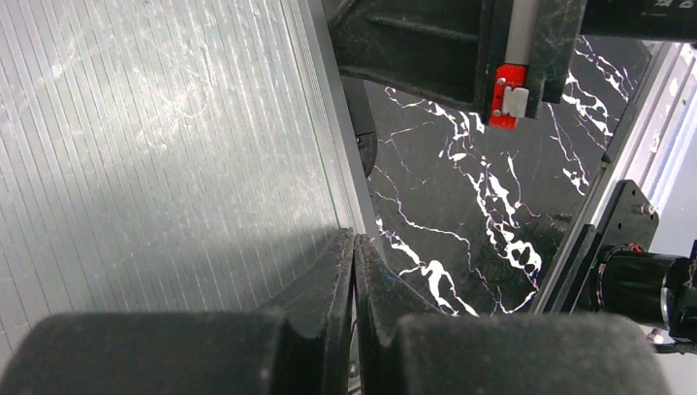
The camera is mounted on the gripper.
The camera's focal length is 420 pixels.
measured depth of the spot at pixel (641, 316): 13.1 inches
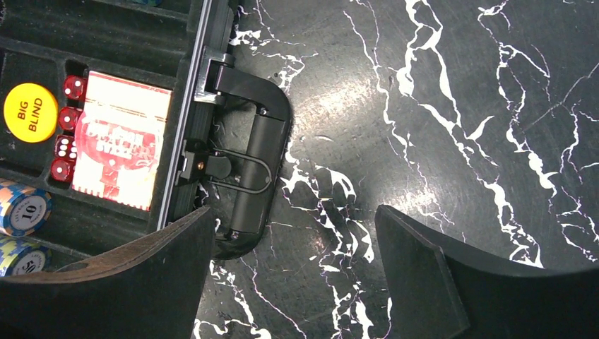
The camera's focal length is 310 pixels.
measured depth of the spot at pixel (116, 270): 2.9 inches
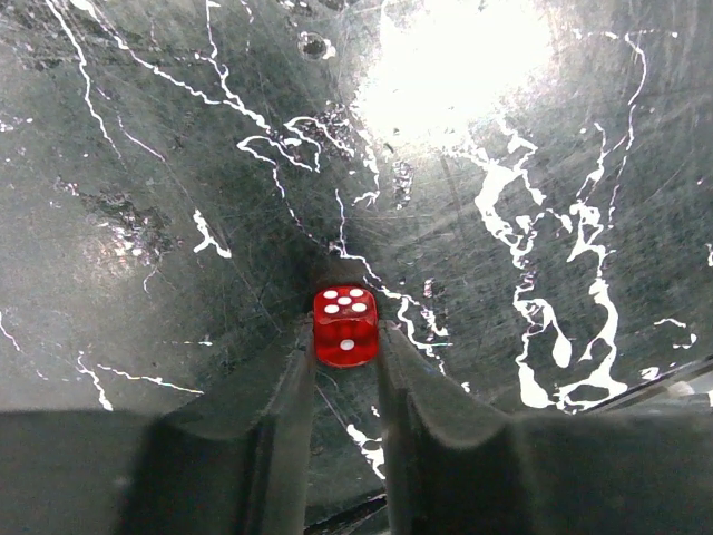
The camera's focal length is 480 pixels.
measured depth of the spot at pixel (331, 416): 6.7 inches
